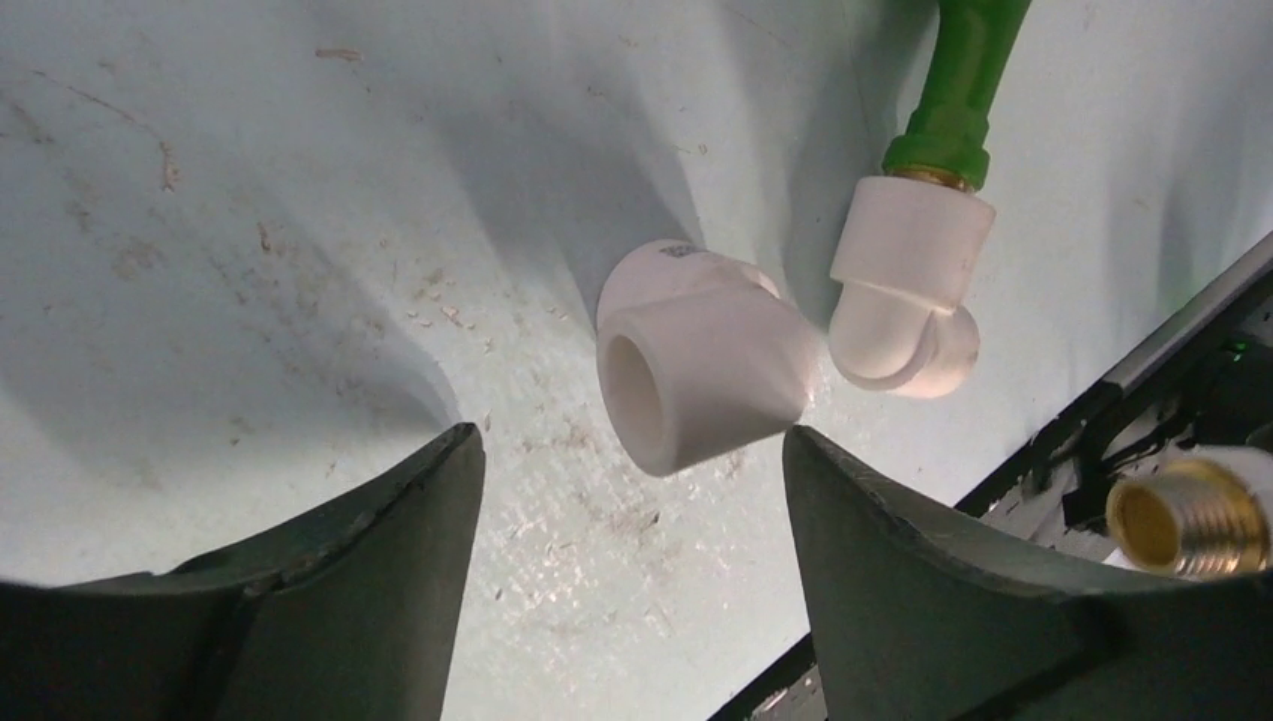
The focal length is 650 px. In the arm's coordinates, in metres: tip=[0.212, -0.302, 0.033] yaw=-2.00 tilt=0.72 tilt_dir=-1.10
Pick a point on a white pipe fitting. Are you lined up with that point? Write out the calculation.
White pipe fitting: at (704, 341)
Going straight down, the gripper lands at: (584, 401)
Gap right in the image ≈ 0.001 m
Gap up in the image ≈ 0.031 m
Image right, in the arm's axes = (cos(yaw), sin(yaw)) = (cos(-2.00), sin(-2.00)) = (-0.416, -0.909)
Image up, in the arm's axes = (-sin(yaw), cos(yaw)) = (0.909, -0.416)
Move = gap right × image right + gap up × image up = 0.001 × (-0.416, -0.909) + 0.031 × (0.909, -0.416) = (0.028, -0.014) m
Goal = tip + move = (0.212, -0.302) + (0.028, -0.014) = (0.240, -0.316) m
Distance to move = √(0.028² + (-0.014)²) = 0.031 m
Lined up (within 0.02 m)? 0.031 ≥ 0.02, so no
